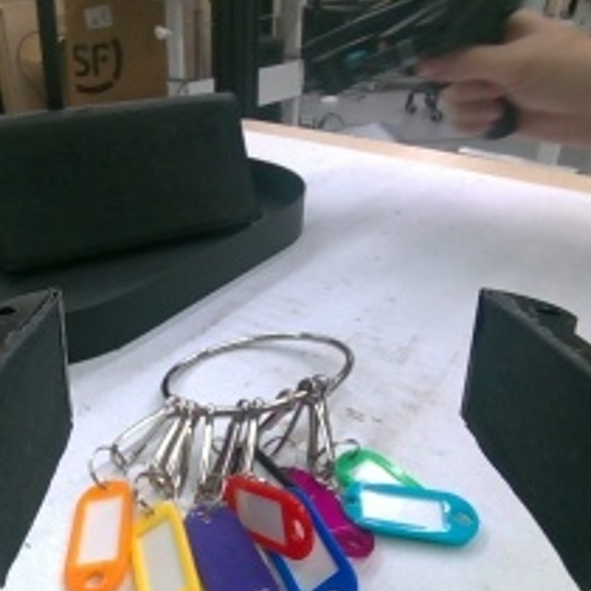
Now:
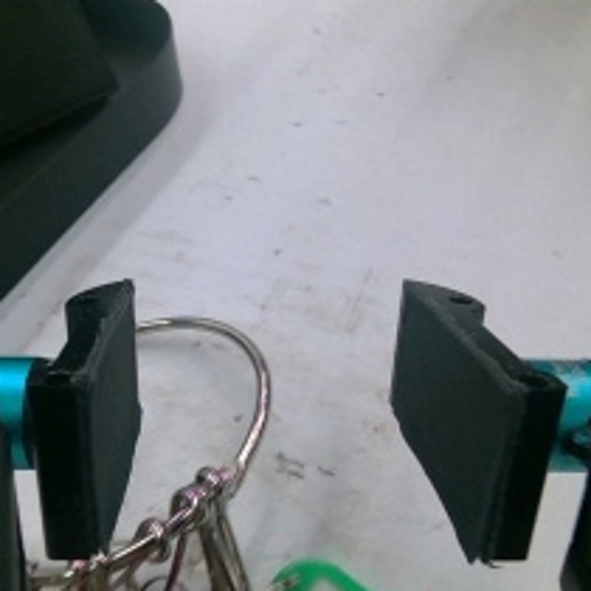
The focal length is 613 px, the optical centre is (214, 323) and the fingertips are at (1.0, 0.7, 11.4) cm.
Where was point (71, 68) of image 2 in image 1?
[235, 200]
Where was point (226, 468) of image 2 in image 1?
[329, 376]
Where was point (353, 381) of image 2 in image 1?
[398, 384]
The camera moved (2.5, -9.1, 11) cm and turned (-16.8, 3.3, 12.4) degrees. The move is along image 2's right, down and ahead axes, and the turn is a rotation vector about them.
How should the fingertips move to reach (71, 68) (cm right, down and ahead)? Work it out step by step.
Match in image 1: (235, 200)
Lens distortion: small
Corrected for the turn = (235, 200) rotated by (16.8, -3.3, -12.4) degrees = (149, -2)
Shift in x = 149 − 71 = 78 px
Pixels from centre = 149 − 214 = -65 px
Depth = (focal length × move right − pixels from centre × move ahead) ÷ shift = (613 × 2.5 − (-65) × 11) ÷ 78 = (1532.5 − (-715)) ÷ 78 = 2247.5 ÷ 78 = 28.8 cm
Right of the camera = (x − centre x) × depth ÷ focal length = (71 − 214) × 28.8 ÷ 613 = -6.7 cm
Down from the camera = (y − centre y) × depth ÷ focal length = (68 − 323) × 28.8 ÷ 613 = -12.0 cm
From the fingertips = (right, down, depth) − fingertips = (-6.7, -12.0, 28.8) − (1.0, 0.7, 11.4) = (-7.7, -12.7, 17.4) cm
Would the fingertips close on that exact spot? no
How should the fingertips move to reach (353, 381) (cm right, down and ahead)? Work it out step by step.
Match in image 1: (398, 384)
Lens distortion: small
Corrected for the turn = (398, 384) rotated by (16.8, -3.3, -12.4) degrees = (353, 166)
Shift in y = 166 − 381 = -215 px
Pixels from centre = 166 − 323 = -157 px
Depth = (focal length × move down − pixels from centre × move ahead) ÷ shift = (613 × (-9.1) − (-157) × 11) ÷ (-215) = (-5578.3 − (-1727)) ÷ (-215) = -3851.3 ÷ (-215) = 17.9 cm
Right of the camera = (x − centre x) × depth ÷ focal length = (353 − 214) × 17.9 ÷ 613 = 4.1 cm
Down from the camera = (y − centre y) × depth ÷ focal length = (381 − 323) × 17.9 ÷ 613 = 1.7 cm
From the fingertips = (right, down, depth) − fingertips = (4.1, 1.7, 17.9) − (1.0, 0.7, 11.4) = (3.1, 1.0, 6.5) cm
Would the fingertips close on that exact spot? no
